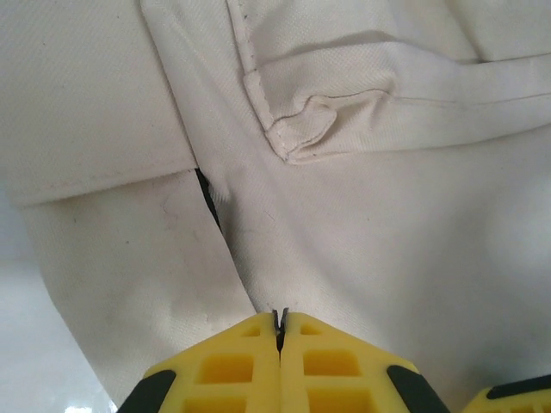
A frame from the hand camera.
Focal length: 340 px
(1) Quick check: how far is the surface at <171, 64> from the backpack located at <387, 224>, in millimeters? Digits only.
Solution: 103
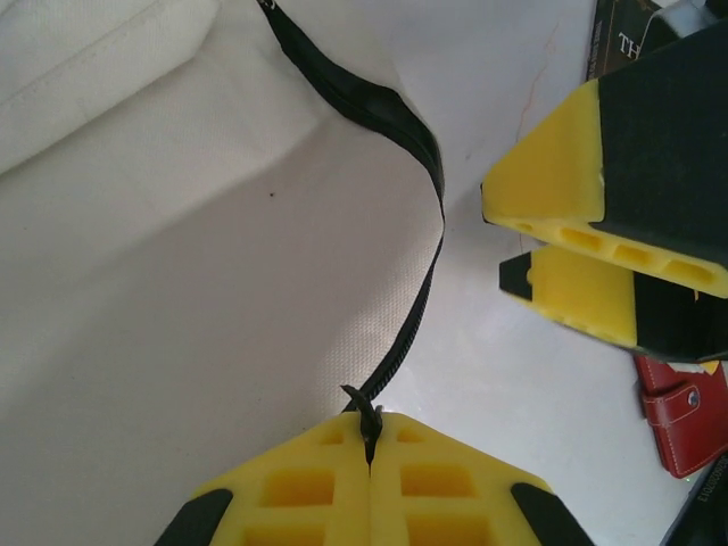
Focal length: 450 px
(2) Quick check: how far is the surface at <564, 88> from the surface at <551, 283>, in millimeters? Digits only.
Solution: 169
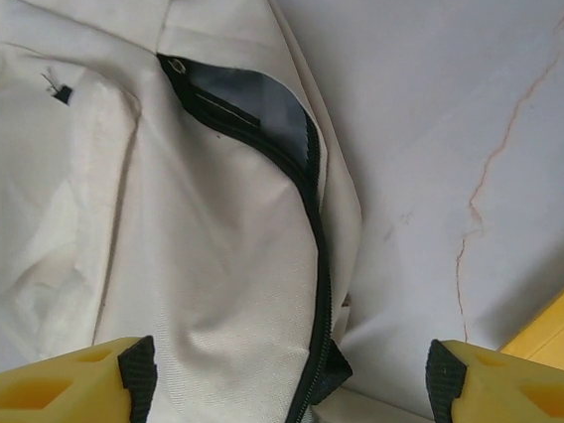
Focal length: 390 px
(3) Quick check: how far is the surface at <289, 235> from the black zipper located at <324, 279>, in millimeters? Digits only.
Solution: 26
